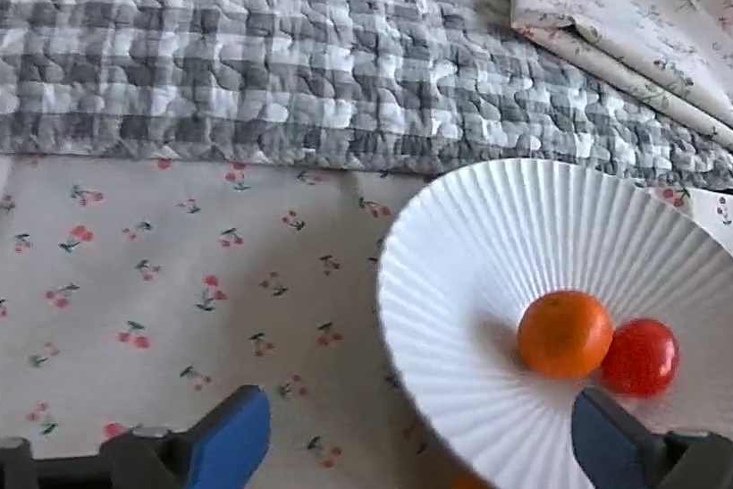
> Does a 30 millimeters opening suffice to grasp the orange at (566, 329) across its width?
nope
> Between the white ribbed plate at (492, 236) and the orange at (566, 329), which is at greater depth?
The white ribbed plate is farther.
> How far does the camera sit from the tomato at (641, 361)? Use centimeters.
Around 29.2 centimeters.
